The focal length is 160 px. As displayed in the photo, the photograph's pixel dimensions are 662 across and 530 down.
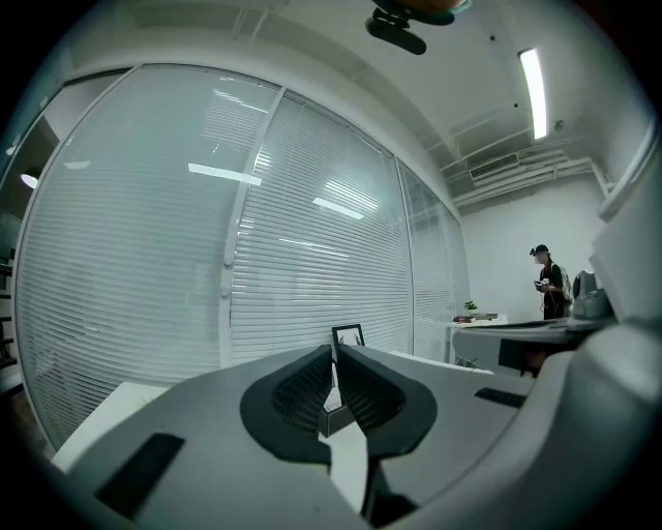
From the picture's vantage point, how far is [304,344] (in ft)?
1.901

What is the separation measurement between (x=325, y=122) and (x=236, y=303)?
4.005 ft

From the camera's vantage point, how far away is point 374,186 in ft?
3.285

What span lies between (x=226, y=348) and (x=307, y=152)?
0.962 meters

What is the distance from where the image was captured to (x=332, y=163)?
0.822 metres

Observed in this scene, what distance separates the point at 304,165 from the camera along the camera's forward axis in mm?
712

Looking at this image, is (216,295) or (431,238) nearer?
(216,295)

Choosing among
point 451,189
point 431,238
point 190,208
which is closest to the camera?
point 190,208

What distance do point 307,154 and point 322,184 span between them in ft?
0.650

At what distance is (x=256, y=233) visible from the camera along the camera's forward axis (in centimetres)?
54.4

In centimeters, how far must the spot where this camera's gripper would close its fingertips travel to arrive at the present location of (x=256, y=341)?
51.1

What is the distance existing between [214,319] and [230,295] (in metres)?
0.096

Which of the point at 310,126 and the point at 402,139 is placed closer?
the point at 310,126

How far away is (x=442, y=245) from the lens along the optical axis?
1566mm

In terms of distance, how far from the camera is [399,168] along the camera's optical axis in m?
1.300

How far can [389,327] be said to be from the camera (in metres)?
0.857

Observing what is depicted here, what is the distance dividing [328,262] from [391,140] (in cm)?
163.0

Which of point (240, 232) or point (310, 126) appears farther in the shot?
point (310, 126)

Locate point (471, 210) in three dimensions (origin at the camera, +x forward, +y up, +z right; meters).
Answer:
(2.339, 1.071, 2.663)

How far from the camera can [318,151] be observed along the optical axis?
2.548ft

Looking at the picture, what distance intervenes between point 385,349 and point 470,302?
1.704 meters

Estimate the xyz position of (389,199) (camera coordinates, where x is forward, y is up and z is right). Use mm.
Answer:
(1071, 497, 419)

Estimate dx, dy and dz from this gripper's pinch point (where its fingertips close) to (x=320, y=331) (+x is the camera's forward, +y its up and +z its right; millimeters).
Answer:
(514, -221, -61)

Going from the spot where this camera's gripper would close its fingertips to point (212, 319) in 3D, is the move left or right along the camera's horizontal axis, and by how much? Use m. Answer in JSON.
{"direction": "left", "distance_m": 0.396}

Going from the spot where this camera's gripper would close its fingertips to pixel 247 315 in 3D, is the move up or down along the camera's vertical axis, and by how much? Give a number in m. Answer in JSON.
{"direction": "down", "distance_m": 0.116}

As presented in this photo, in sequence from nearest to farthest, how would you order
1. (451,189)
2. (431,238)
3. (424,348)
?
(424,348) → (431,238) → (451,189)

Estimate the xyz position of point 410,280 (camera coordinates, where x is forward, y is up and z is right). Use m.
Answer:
(1.039, -0.098, 0.547)
